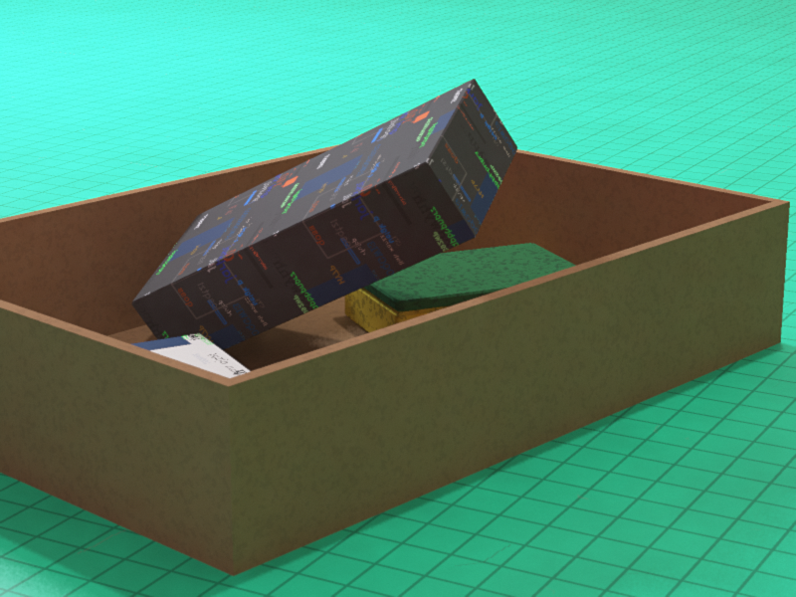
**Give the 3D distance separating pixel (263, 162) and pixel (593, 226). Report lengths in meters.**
My estimate is 0.185 m.

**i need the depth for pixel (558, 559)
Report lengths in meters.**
It's 0.699 m away.

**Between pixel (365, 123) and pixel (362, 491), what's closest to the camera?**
Pixel (362, 491), it seems.

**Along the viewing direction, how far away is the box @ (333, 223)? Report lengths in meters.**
Maybe 0.832 m.

